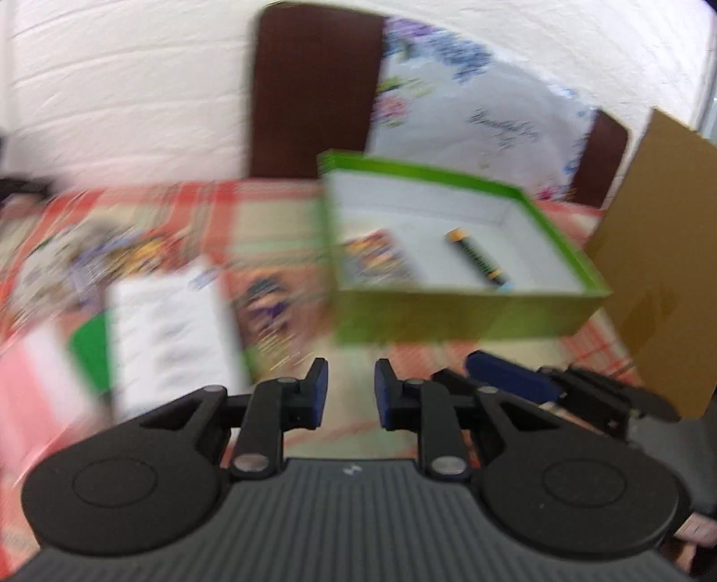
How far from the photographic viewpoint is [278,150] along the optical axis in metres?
0.40

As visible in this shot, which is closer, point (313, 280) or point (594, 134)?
point (313, 280)

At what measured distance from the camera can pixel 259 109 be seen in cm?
36.0

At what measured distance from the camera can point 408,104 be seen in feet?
1.29

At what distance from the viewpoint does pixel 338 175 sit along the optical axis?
13.90 inches

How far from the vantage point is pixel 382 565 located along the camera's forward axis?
0.04 metres

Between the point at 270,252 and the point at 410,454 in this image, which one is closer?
the point at 410,454

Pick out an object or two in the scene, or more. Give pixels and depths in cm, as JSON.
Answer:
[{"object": "shallow green cardboard box", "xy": [466, 313], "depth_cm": 23.7}]

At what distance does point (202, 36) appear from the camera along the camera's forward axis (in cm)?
28.1

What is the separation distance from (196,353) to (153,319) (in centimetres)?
3.5

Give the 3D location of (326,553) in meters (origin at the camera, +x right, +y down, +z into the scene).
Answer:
(-0.003, 0.040, 0.038)

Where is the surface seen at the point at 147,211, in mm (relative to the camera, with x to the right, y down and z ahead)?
(-231, -88, 326)

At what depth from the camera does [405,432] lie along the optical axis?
20.0 centimetres

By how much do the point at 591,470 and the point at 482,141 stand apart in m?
0.52

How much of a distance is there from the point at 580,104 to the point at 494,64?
230 mm

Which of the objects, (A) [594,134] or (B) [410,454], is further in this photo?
(A) [594,134]

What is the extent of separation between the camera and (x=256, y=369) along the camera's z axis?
21.0 cm

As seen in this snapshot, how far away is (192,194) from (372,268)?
24.5 cm
